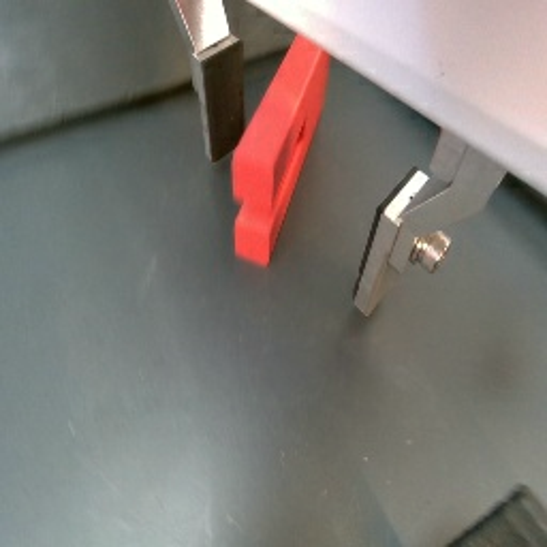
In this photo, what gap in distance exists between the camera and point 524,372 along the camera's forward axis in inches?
4.99

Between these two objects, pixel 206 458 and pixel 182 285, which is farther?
pixel 182 285

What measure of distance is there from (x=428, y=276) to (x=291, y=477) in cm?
9.0

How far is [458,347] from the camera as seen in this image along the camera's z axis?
131mm

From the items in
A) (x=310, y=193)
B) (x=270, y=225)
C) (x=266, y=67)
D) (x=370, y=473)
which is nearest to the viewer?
(x=370, y=473)

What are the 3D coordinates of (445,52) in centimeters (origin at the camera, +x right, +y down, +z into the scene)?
(3.4, -3.2, 6.2)

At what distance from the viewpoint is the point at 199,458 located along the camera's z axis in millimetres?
108

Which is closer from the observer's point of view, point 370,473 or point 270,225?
point 370,473

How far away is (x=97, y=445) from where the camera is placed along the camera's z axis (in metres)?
0.108

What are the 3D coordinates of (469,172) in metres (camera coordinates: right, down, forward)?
(0.051, -0.019, 0.083)

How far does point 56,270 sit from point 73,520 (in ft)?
0.253

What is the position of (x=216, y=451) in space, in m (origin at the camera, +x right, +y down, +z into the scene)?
(-0.016, 0.043, 0.109)

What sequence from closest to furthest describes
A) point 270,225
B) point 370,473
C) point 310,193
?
point 370,473, point 270,225, point 310,193

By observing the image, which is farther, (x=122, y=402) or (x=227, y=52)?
(x=227, y=52)

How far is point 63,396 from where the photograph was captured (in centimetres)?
11.5

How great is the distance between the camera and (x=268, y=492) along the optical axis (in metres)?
0.104

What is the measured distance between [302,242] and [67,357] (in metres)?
0.101

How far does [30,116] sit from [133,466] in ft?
0.489

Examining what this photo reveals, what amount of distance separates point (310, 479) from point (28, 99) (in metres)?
0.191

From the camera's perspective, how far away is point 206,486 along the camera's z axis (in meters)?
0.104

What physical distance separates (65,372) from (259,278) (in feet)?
0.254

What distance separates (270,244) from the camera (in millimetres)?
141

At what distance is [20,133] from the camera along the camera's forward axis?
172mm
